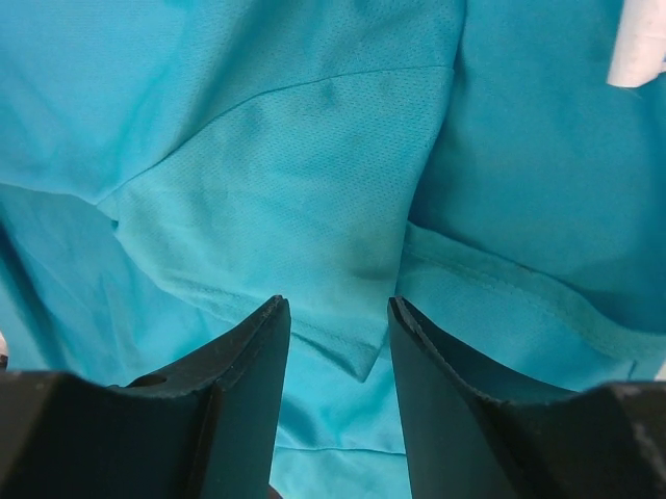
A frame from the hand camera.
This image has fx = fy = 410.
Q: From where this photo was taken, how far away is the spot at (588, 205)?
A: It's about 129 mm away.
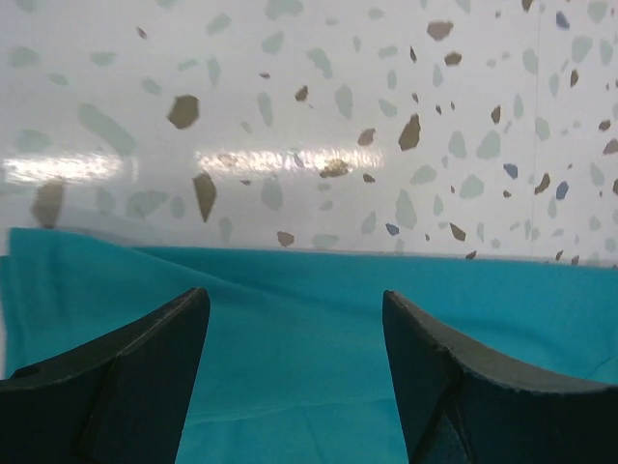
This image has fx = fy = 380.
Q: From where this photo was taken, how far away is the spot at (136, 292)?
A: It's about 197 mm away.
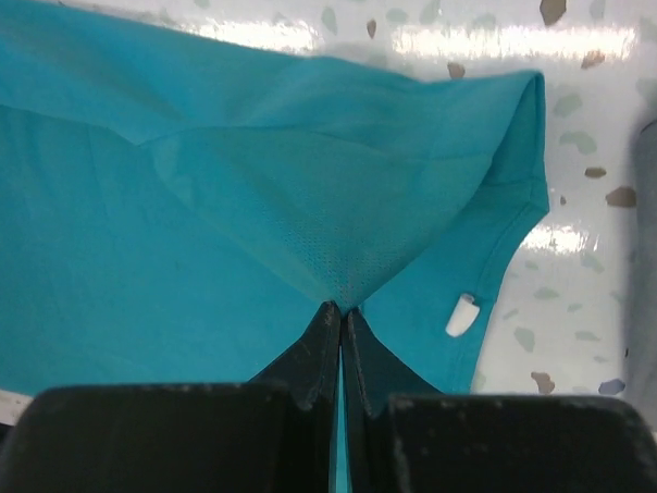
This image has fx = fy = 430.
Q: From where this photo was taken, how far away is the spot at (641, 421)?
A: It's about 31 mm away.
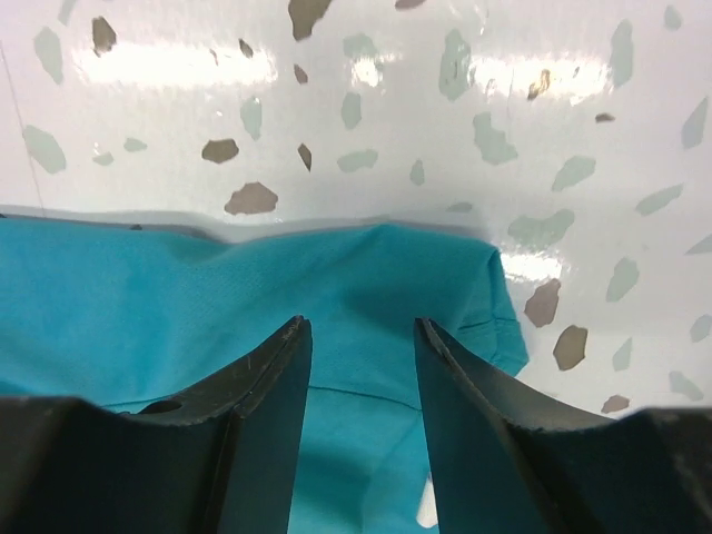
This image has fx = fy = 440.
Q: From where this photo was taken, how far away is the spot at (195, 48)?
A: It's about 144 mm away.
